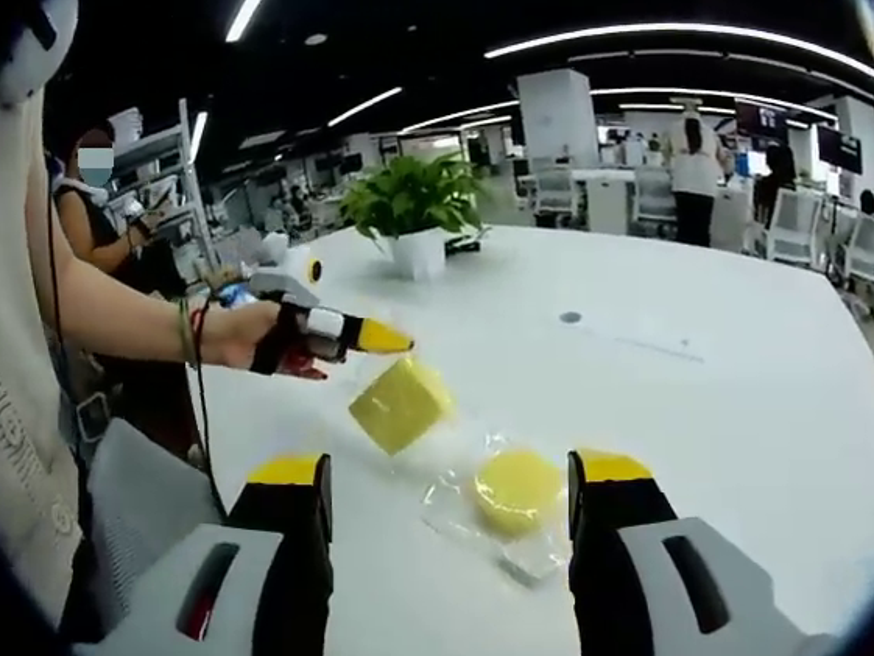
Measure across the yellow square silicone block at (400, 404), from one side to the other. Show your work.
Actual span ≈ 7.0 cm
Edge pixels: (380, 374), (421, 435)
Apparent span = √((421 - 380)² + (435 - 374)²) = 73 px
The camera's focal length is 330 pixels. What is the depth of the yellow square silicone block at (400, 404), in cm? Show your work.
Distance = focal length · actual span / apparent span = 330 · 7.0 / 73 = 31.6 cm
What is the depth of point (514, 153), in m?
5.237
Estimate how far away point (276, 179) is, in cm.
513.3
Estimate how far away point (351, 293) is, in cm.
87.0
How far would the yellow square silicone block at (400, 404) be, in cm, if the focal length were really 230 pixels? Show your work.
Distance = focal length · actual span / apparent span = 230 · 7.0 / 73 = 22.1 cm
